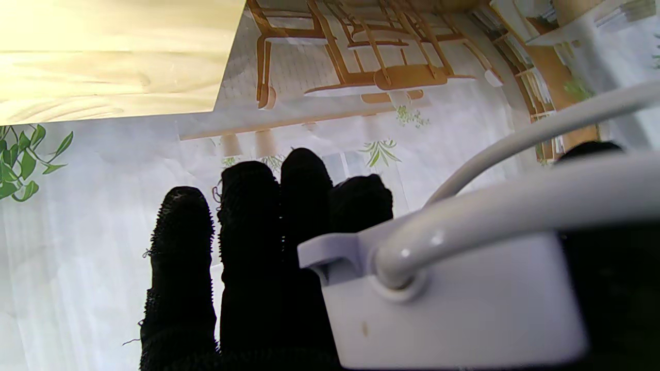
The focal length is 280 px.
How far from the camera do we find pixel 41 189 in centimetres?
41.2

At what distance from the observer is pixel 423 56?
2.106 ft

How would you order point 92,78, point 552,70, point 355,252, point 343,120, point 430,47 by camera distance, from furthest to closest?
1. point 552,70
2. point 430,47
3. point 343,120
4. point 92,78
5. point 355,252

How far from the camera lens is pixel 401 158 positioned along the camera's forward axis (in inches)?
21.76

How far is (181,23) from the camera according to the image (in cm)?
14.1

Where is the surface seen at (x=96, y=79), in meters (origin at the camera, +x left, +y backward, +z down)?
(0.143, -0.176, -0.069)

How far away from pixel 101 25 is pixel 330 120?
42.4 cm

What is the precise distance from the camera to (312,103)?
1.751 feet

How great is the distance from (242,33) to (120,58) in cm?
43.9

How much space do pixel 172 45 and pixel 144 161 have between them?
355 millimetres

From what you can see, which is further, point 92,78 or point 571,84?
point 571,84

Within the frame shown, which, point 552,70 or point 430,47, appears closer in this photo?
point 430,47

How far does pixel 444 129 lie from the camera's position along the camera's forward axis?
59.7 centimetres

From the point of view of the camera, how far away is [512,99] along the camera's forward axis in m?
0.69

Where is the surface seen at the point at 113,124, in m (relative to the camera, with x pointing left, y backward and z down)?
(0.336, -0.448, -0.103)

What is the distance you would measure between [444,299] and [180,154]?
487 millimetres

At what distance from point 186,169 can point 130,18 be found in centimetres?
35.9

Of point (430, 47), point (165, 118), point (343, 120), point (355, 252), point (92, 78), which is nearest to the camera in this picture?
point (355, 252)

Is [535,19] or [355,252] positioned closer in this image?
[355,252]

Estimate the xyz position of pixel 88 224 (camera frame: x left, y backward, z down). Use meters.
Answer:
(0.349, -0.417, 0.054)

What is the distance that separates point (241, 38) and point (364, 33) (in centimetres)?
26.6

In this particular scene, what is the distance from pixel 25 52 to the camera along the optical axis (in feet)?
0.45

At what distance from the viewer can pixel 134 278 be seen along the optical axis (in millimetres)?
419
